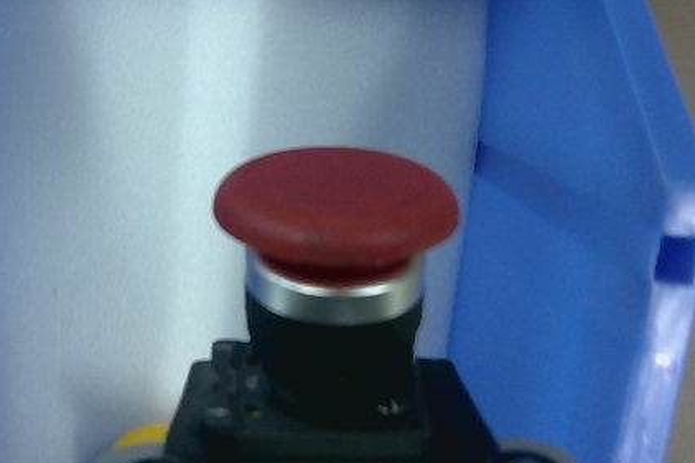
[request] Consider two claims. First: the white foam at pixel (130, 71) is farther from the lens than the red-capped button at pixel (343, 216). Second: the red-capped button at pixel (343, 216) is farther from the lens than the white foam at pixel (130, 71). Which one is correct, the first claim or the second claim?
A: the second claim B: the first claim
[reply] B
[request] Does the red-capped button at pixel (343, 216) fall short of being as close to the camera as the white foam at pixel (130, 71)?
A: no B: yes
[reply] A
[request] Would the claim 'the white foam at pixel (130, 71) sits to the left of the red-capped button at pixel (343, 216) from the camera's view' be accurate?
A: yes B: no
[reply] A
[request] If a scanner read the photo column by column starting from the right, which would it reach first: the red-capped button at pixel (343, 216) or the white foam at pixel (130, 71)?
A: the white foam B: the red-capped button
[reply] B
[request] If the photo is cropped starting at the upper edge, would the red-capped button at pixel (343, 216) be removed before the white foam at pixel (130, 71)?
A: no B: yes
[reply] A
